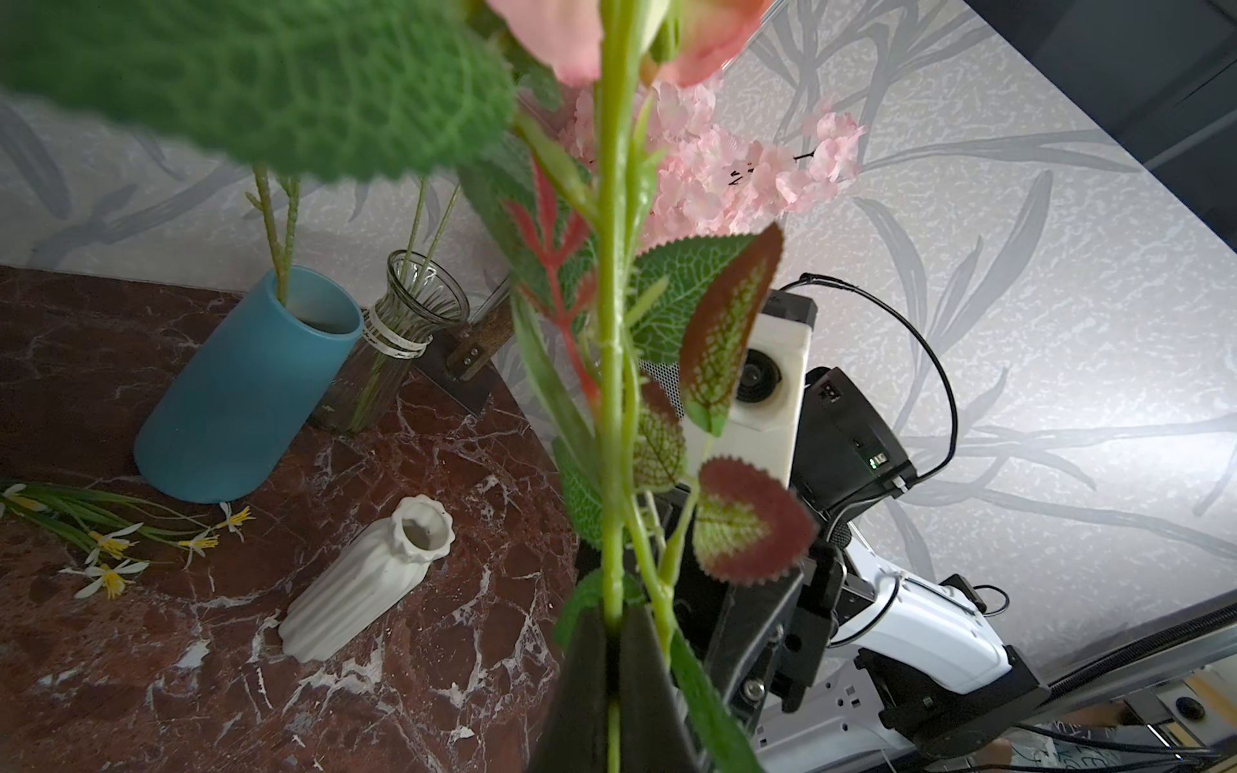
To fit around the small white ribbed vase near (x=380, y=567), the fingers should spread 5.5 cm.
